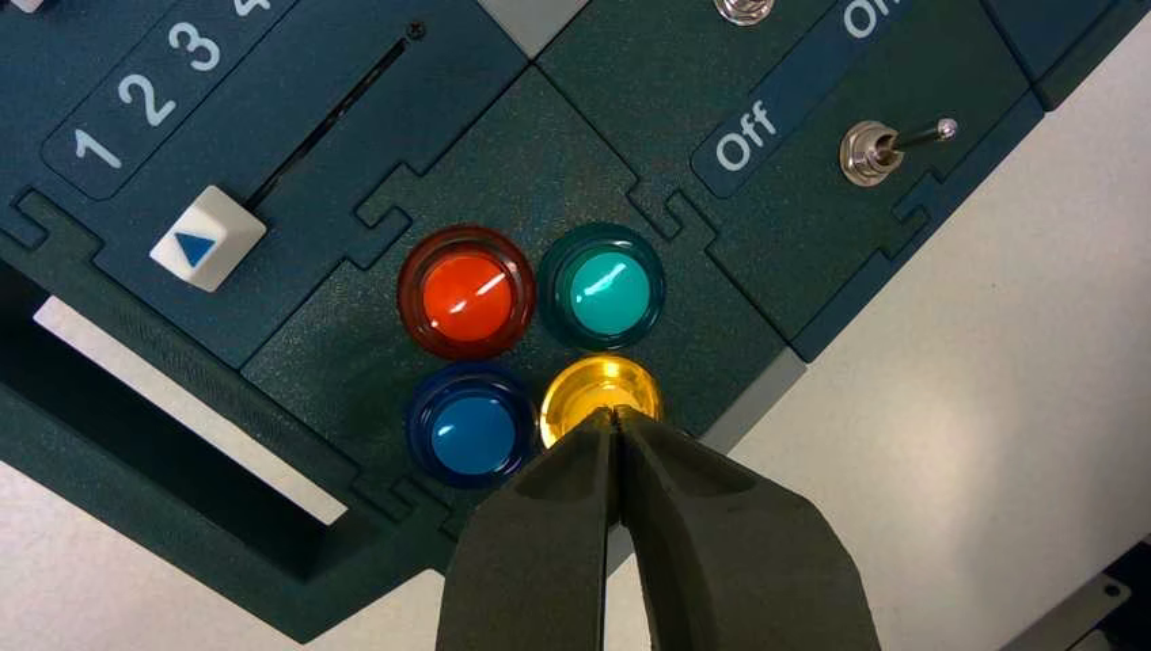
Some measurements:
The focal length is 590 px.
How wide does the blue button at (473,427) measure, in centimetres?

2.0

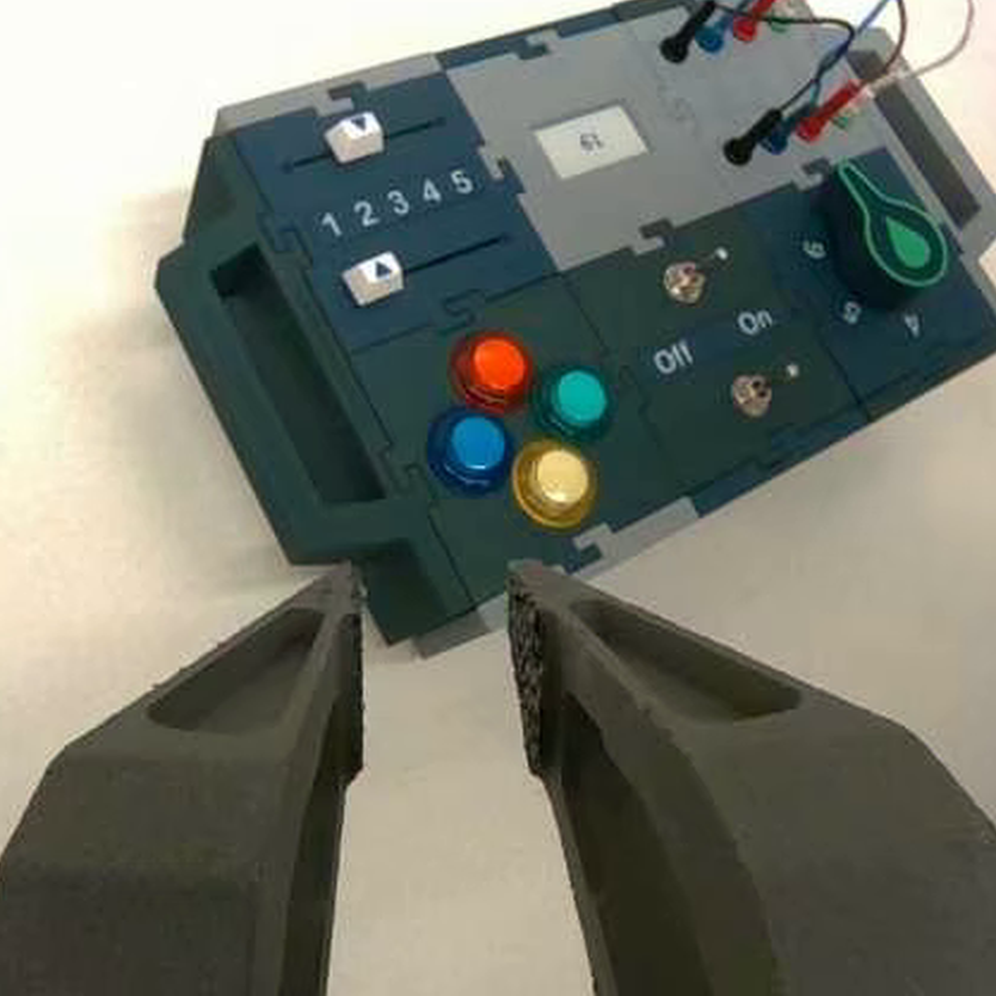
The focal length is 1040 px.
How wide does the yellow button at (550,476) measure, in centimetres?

2.8

